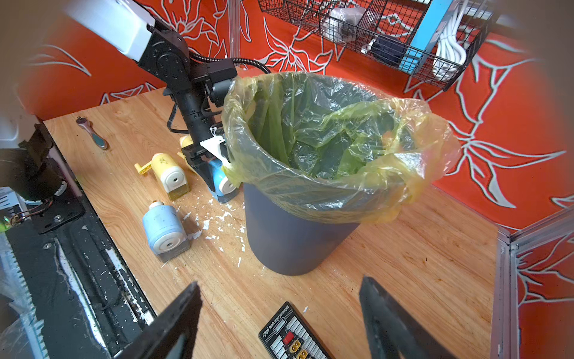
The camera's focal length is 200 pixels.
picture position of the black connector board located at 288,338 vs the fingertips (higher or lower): lower
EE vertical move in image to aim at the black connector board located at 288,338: down
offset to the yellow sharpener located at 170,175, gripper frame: left 23.0 centimetres; down 9.7 centimetres; forward 30.5 centimetres
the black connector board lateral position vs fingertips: right 1.0 centimetres
